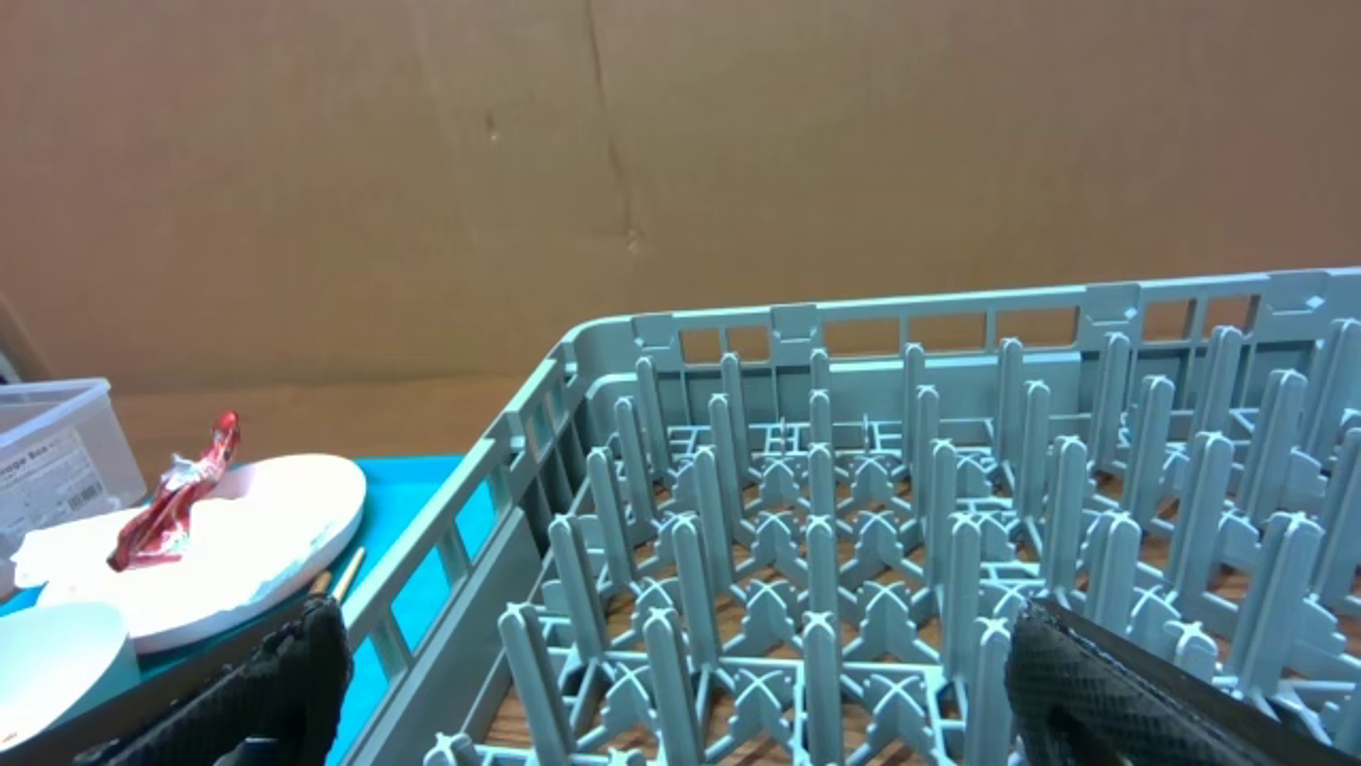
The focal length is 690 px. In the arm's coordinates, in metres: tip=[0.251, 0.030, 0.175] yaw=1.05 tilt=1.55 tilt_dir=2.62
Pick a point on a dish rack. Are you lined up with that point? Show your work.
Dish rack: at (830, 490)
Going straight down, the gripper lands: below the image
Error right in the image: about 0.064 m
Error up in the image: about 0.242 m
Image right, in the arm's axes = (cos(yaw), sin(yaw)) = (cos(1.05), sin(1.05)) = (0.498, 0.867)
Image up, in the arm's axes = (-sin(yaw), cos(yaw)) = (-0.867, 0.498)
Move = error right * image right + error up * image up = 0.064 * (0.498, 0.867) + 0.242 * (-0.867, 0.498) = (-0.178, 0.176) m
Target = tip + move = (0.251, 0.030) + (-0.178, 0.176) = (0.073, 0.206) m
Distance to move = sqrt((-0.178)^2 + 0.176^2) = 0.250 m
Lined up (within 0.02 m)? 0.250 >= 0.02, so no
